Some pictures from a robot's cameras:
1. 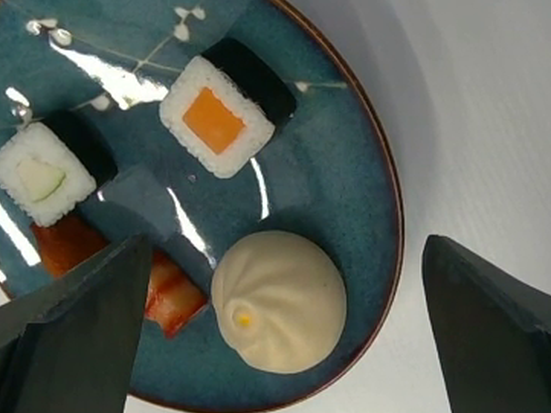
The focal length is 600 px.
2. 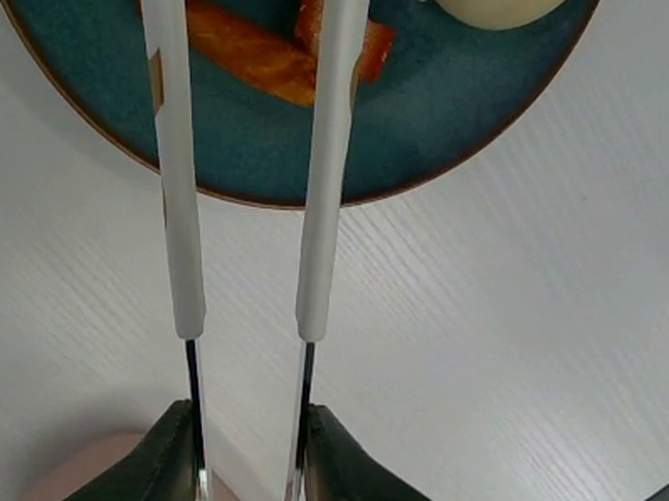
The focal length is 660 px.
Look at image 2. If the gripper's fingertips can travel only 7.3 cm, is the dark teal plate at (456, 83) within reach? No
